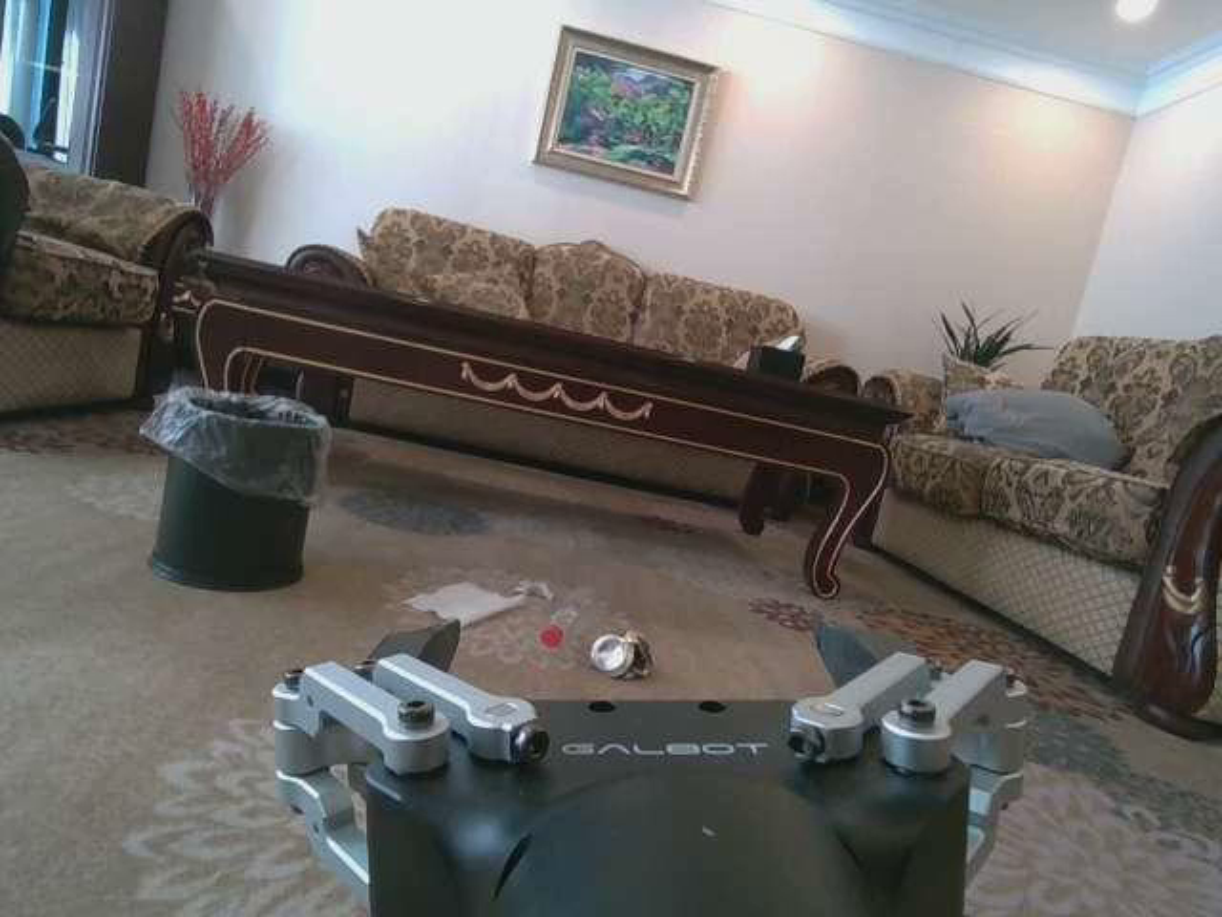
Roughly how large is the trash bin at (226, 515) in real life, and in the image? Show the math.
Actual size ≈ 31.3 cm
Edge pixels: (219, 589), (240, 396)
Size in the image = √((240 - 219)² + (589 - 396)²) = 194 px
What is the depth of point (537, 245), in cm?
370.4
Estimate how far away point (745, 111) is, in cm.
368.6
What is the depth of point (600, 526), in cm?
213.1
